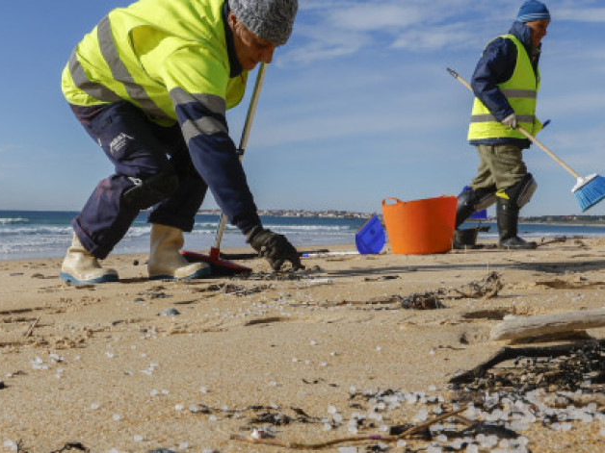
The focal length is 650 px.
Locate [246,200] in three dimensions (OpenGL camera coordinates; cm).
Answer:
(-28, 13, -327)

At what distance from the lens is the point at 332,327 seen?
2443 mm

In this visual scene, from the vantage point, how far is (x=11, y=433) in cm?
141

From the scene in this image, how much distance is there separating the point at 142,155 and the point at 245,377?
2249mm

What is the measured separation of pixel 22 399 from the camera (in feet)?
5.47

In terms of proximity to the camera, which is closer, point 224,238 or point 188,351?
point 188,351

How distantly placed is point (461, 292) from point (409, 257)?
2.72 metres

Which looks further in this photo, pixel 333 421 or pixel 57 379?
pixel 57 379

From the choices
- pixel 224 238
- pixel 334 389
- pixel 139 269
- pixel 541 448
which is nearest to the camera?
pixel 541 448

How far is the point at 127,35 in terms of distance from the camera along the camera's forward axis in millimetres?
3459

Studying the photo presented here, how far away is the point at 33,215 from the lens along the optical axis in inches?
2301

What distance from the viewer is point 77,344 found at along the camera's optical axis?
2355 mm

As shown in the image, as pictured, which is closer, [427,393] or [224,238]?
[427,393]

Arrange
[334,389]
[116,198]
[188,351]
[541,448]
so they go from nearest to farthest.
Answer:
[541,448]
[334,389]
[188,351]
[116,198]

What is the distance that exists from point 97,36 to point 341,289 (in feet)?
6.49

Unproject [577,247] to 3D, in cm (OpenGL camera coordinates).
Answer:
(310, -24, -732)

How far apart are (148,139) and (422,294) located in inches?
73.2

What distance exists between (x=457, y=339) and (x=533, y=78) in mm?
4744

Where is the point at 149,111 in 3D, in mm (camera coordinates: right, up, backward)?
(-914, 692, -3905)

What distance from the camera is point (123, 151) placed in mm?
3773

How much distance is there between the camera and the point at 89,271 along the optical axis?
412cm

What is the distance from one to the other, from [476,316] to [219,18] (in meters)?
2.01

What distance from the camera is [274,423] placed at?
1.42m
